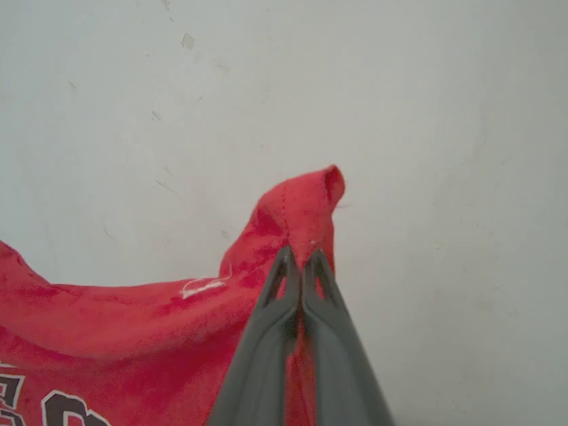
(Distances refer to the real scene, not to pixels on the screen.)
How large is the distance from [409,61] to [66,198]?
52.7 cm

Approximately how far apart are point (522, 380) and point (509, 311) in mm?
127

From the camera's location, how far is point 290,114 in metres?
0.391

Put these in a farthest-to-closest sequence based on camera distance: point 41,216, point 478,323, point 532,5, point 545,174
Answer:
point 41,216
point 478,323
point 545,174
point 532,5

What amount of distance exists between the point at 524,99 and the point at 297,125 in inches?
9.24

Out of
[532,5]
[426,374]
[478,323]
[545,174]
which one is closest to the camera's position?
[532,5]

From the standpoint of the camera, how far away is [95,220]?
53.7 centimetres

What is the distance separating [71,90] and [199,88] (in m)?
0.201

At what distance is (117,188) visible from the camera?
0.502m

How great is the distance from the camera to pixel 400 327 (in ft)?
1.515

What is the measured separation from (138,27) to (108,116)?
122mm

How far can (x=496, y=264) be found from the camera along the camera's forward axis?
0.388m

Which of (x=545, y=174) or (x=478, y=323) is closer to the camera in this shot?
(x=545, y=174)

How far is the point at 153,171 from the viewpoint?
1.551ft

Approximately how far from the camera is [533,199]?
346 millimetres

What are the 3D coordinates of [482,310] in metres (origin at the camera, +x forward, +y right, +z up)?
(0.418, 0.257, -0.127)

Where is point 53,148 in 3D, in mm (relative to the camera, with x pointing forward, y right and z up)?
(510, -343, 96)

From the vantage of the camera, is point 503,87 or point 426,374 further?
point 426,374

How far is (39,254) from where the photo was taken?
0.607m

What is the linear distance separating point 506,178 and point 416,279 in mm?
161

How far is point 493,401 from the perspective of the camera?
0.474 metres

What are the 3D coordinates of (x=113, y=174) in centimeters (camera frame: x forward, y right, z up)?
(49.4, -24.5, 5.5)
